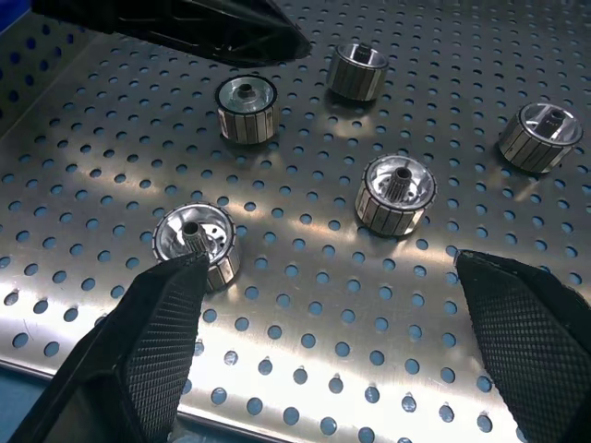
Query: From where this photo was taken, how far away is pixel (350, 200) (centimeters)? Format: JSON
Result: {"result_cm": 21.1}
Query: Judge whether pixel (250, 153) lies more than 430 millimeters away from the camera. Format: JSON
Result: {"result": false}
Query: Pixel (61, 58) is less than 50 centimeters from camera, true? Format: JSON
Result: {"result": true}
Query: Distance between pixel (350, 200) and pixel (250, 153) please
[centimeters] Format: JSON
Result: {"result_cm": 6.8}
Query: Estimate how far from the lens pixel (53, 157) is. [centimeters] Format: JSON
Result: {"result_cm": 21.8}
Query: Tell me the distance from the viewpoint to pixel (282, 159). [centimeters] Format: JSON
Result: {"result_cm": 22.6}
